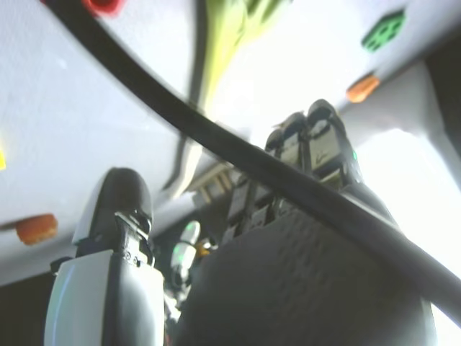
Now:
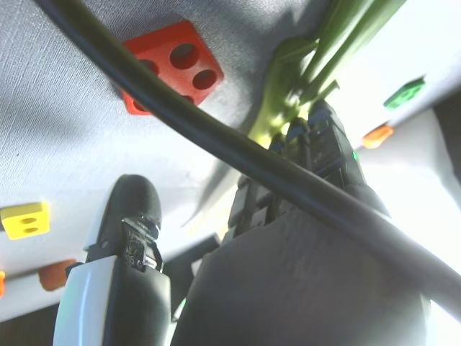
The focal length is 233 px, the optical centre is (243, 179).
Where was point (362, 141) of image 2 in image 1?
[346, 94]
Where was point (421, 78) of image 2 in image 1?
[401, 11]
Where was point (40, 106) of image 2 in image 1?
out of view
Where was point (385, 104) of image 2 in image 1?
[363, 43]
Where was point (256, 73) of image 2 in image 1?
out of view
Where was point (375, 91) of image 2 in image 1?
[347, 21]
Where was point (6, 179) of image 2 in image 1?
out of view
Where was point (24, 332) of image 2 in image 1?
[22, 296]
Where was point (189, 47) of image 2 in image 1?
out of view
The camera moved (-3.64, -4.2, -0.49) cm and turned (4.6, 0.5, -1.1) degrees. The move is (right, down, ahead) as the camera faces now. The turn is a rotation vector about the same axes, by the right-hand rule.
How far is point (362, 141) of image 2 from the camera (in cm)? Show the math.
Same point in image 1: (346, 94)
Lens distortion: small
With the camera's turn undone = (346, 94) rotated by (-4.6, -0.5, 1.1) degrees = (342, 117)
Parallax in y = 117 - 141 = -24 px
Pixels from centre = 117 - 179 = -62 px
Depth = (focal length × move down - pixels from centre × move ahead) / parallax = (233 × (-4.2) - (-62) × (-0.49)) / (-24) = (-978.6 - 30.38) / (-24) = -1008.98 / (-24) = 42.0 cm
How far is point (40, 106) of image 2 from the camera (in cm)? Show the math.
Same point in image 1: out of view, so can't triangulate
Depth by eye ≈ 10.0 cm
